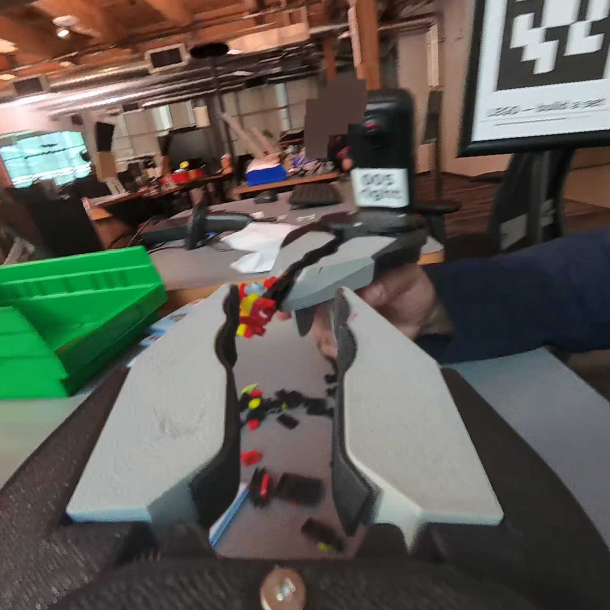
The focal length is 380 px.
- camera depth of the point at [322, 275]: 0.202 metres
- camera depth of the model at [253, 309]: 0.154 metres
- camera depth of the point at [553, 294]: 0.328 metres
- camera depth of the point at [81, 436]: 0.072 metres
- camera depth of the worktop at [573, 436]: 0.233 metres
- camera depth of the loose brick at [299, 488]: 0.216 metres
